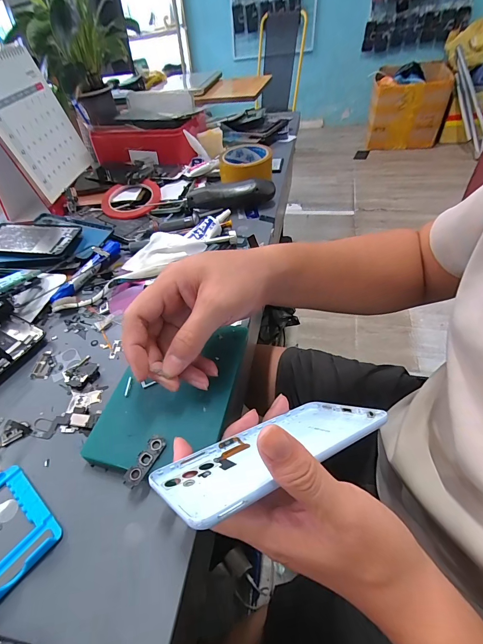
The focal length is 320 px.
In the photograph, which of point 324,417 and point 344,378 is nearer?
point 324,417

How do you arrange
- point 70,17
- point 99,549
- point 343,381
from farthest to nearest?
point 70,17, point 343,381, point 99,549

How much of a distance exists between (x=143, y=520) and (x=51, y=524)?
0.07 metres

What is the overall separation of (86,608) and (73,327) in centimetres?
27.7

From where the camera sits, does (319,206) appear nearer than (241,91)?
No

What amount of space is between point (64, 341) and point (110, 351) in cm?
6.4

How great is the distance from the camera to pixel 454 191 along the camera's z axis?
1944 mm

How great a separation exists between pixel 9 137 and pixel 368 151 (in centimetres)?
249.2

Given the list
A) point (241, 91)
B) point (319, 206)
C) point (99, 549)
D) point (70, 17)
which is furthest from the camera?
point (319, 206)

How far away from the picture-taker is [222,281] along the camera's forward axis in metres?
0.24

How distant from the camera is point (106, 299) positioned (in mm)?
405

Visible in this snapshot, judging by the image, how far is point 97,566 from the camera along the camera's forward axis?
0.20 meters

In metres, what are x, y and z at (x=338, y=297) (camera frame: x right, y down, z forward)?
(0.102, -0.023, 0.363)

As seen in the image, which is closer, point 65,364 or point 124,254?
point 65,364

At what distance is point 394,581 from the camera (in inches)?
6.77

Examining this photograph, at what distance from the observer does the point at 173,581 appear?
0.20m

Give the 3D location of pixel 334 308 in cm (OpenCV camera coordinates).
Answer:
(10.2, -1.3, 37.7)

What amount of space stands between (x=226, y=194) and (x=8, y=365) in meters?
0.40

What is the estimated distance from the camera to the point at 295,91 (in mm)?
2393

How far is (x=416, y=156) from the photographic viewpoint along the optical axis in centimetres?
233.8

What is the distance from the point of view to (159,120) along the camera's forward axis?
634 millimetres

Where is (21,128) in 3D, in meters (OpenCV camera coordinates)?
(-0.376, -0.325, 0.523)

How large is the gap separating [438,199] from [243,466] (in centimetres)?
214.6
